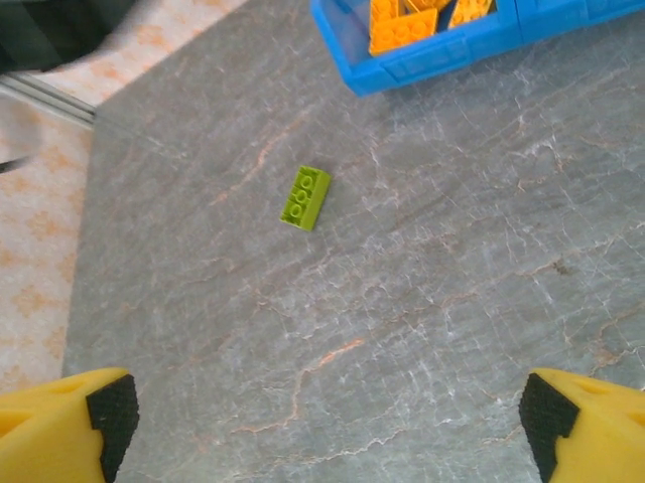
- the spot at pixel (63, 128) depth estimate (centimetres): 81.7
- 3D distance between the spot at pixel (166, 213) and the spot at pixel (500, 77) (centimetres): 46.9
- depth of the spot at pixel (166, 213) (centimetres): 58.2
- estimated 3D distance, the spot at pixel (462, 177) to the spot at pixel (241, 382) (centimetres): 31.4
